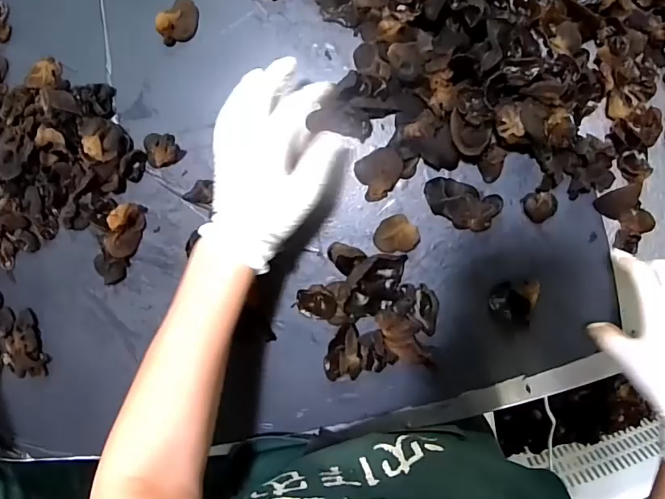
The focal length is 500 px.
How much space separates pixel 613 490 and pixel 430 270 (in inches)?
24.54

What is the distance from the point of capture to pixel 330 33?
0.42 meters

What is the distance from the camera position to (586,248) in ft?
1.36

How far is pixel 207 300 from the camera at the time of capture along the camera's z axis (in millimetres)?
337

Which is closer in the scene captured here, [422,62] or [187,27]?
[422,62]

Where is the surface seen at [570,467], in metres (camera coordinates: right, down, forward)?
(0.455, 0.426, 0.809)

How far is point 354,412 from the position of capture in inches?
17.90

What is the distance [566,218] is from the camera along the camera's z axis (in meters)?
0.41

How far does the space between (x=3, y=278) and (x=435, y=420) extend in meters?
0.50

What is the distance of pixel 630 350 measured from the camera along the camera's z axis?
31.2cm

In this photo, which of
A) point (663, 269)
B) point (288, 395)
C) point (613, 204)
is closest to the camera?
point (663, 269)

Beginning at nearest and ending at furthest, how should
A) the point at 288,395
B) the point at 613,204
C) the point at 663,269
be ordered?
the point at 663,269, the point at 613,204, the point at 288,395

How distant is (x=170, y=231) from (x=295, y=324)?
147 millimetres

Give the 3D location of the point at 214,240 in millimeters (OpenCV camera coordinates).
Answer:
(-86, -6, 353)

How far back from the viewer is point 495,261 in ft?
1.40

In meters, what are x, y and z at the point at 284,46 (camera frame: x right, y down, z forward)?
(-0.044, -0.184, 0.422)

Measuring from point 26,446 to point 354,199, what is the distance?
50.2 cm

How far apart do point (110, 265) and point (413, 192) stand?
0.965 ft

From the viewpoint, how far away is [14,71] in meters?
0.47

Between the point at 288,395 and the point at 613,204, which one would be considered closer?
the point at 613,204

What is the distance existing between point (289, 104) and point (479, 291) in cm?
23.0

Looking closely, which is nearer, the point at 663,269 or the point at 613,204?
the point at 663,269

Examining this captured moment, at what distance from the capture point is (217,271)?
0.34m
